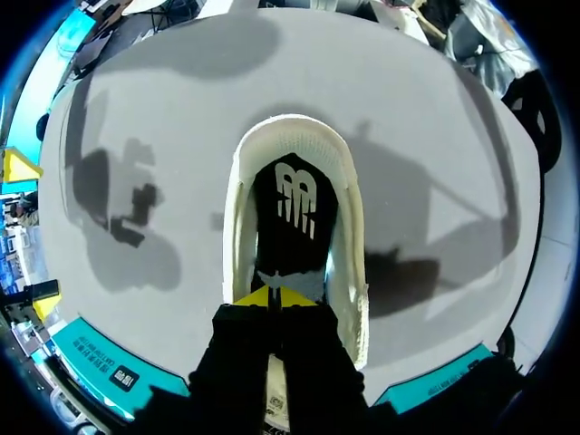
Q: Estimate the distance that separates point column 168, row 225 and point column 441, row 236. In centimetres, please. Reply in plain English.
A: About 33.1 centimetres apart.
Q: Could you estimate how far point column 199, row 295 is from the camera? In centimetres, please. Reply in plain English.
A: Looks like 19.9 centimetres.
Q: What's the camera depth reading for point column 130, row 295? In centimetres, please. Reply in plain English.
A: Looks like 20.7 centimetres.
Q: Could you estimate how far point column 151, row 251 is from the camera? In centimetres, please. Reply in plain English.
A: 19.5 centimetres, roughly.
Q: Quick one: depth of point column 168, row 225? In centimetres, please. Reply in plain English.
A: It's 19.0 centimetres away.
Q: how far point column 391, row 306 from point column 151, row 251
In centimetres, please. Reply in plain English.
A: Straight line: 30.6 centimetres.
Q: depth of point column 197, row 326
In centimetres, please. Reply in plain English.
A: About 20.5 centimetres from the camera.
